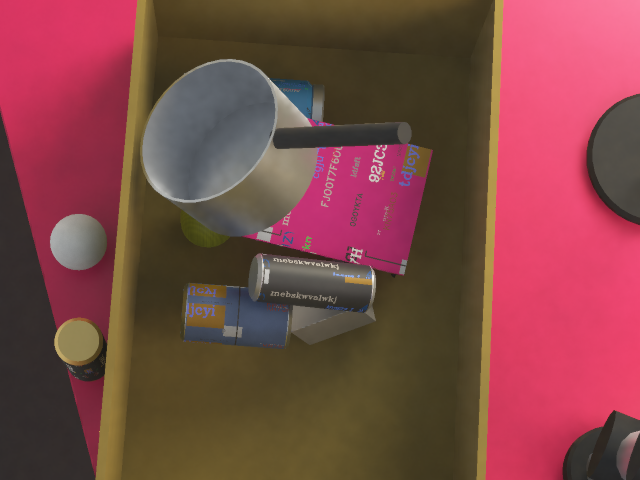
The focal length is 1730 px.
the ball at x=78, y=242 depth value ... 6.5 ft
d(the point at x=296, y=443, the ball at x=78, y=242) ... 1.1 ft
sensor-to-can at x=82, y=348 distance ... 6.2 ft
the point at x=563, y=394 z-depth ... 6.7 ft
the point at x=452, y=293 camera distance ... 6.7 ft
